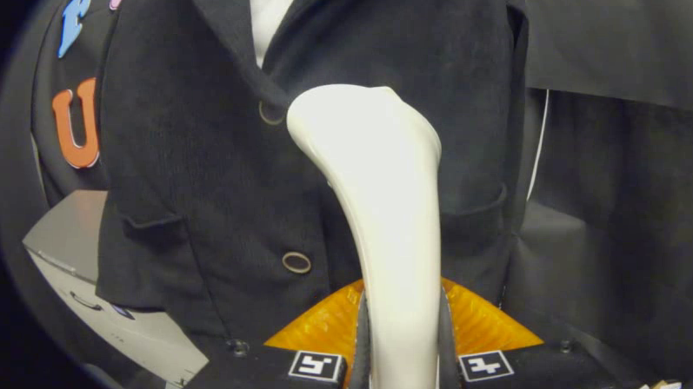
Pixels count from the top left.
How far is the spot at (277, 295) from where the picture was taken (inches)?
8.7 in.
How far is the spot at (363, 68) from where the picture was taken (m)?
0.177 m.
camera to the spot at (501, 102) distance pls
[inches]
7.4 in.
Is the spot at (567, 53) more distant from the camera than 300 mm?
Yes.
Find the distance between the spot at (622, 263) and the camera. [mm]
438 mm.
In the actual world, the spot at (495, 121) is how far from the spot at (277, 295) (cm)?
24.4 cm.
